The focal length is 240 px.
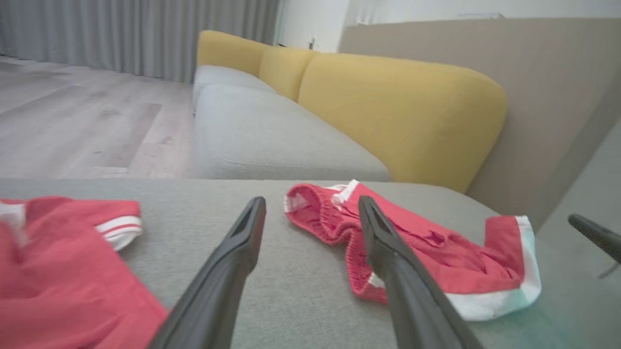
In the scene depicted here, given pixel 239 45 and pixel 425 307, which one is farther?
pixel 239 45

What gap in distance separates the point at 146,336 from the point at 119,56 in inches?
141.57

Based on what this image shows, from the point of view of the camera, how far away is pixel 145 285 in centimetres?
17.5

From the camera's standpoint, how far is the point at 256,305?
185 millimetres

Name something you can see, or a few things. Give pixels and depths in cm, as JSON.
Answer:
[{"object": "shorts", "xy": [427, 252], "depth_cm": 27.0}]

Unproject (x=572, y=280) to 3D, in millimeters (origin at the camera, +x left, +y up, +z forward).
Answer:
(-427, -155, 360)

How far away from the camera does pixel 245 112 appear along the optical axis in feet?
2.69

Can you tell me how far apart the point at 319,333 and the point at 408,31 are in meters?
1.41

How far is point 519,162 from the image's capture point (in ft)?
2.44

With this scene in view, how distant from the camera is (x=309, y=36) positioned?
2.16 meters

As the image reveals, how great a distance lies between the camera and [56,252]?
0.16 meters

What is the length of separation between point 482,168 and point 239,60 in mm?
2368

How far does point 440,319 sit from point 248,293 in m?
0.17

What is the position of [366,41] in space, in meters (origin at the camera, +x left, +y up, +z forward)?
(-0.349, 0.899, 1.454)

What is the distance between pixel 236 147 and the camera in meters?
0.57

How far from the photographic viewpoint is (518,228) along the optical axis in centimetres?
27.9

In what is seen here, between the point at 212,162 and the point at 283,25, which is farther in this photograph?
the point at 283,25

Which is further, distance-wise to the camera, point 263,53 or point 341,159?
point 263,53
